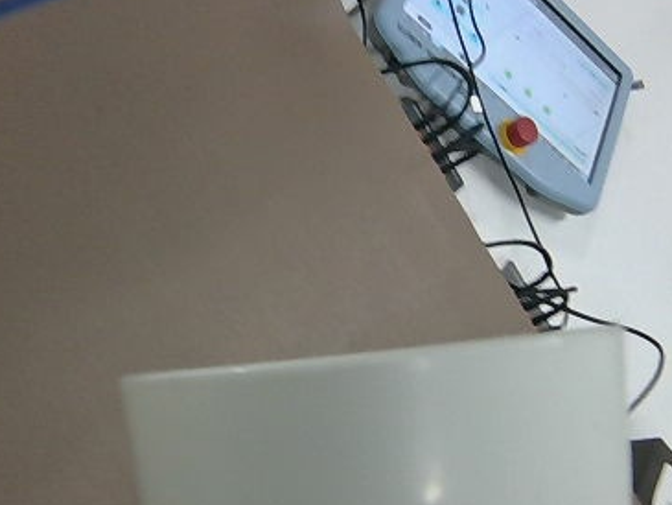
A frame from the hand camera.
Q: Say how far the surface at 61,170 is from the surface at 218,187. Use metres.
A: ~0.095 meters
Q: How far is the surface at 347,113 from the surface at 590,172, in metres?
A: ~0.360 meters
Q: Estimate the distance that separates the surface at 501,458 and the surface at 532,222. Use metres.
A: ~0.735 meters
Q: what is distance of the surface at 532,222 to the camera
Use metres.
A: ~0.830 meters
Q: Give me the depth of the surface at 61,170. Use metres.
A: ~0.465 meters
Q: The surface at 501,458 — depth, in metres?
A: ~0.118 meters
